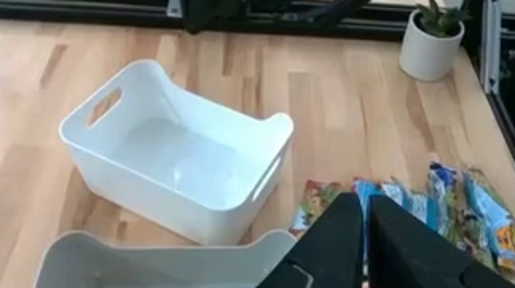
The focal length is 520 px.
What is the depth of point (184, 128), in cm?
56.5
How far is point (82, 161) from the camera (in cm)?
47.5
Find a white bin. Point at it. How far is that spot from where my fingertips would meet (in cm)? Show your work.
Where the fingertips would meet: at (364, 215), depth ≈ 11.0 cm
White bin: at (176, 158), depth ≈ 54.8 cm
Ahead = object depth − fingertip depth = 54.8 − 11.0 = 43.8 cm
Right of the fingertips ≈ -15.9 cm
Down from the fingertips ≈ 1.6 cm
Straight-line distance = √(ahead² + right² + down²) = √(43.8² + (-15.9)² + 1.6²) = 46.6 cm
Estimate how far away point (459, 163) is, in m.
0.615
